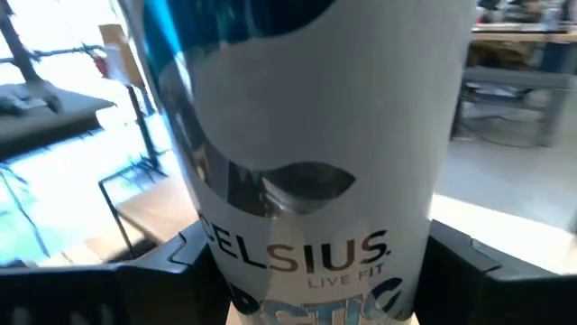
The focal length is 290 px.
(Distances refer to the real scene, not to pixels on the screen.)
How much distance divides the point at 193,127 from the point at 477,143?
119.13 inches

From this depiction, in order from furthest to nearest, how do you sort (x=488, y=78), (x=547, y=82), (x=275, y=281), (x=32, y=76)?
(x=488, y=78) → (x=547, y=82) → (x=32, y=76) → (x=275, y=281)

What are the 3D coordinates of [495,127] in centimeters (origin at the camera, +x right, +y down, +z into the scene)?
(199.6, -34.8, 285.7)

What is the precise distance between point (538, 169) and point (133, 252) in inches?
105.78

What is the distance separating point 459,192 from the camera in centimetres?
197.2

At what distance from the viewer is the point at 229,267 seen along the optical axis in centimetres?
6.4

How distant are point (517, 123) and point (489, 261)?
362.7 centimetres

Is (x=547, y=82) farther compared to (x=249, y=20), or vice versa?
(x=547, y=82)

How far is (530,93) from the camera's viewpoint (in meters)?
2.828

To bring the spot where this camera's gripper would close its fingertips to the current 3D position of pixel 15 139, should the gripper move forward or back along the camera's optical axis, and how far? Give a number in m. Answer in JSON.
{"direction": "forward", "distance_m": 0.496}

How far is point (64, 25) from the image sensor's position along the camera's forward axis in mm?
2070

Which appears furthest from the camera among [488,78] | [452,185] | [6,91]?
[488,78]

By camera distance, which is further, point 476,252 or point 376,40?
point 476,252

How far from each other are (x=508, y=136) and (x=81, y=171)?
12.426 feet

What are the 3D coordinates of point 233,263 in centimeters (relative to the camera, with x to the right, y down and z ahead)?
(-1.3, 2.2, 6.3)

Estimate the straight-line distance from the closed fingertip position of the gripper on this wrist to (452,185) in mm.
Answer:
2241

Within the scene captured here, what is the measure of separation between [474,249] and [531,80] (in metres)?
3.095

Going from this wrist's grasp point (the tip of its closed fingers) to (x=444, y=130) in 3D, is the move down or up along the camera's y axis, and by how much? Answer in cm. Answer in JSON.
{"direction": "up", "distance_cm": 2.5}

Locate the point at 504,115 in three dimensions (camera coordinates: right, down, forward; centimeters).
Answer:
(226.6, -51.4, 310.4)

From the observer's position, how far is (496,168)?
2202mm

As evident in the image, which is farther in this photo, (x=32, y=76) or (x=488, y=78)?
(x=488, y=78)

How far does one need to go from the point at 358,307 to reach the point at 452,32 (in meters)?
0.057

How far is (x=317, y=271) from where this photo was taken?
58mm

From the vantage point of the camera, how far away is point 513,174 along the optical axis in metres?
2.115

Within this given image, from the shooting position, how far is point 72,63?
6.770 ft

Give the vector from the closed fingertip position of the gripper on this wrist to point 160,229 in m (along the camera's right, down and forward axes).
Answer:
(-0.225, 0.089, 0.362)

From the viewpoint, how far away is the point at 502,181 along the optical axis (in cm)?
204.4
